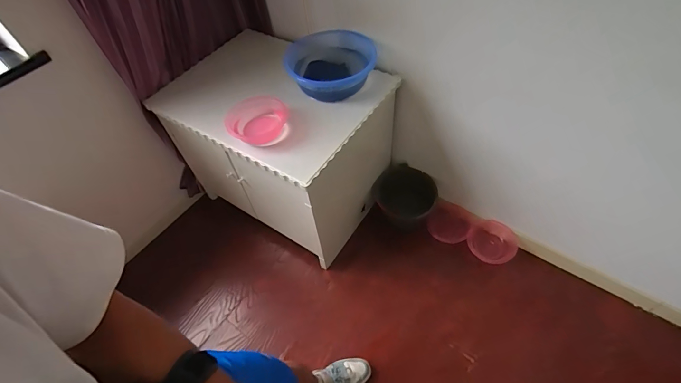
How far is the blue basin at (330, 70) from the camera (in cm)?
129.1
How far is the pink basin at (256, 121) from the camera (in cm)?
115.5
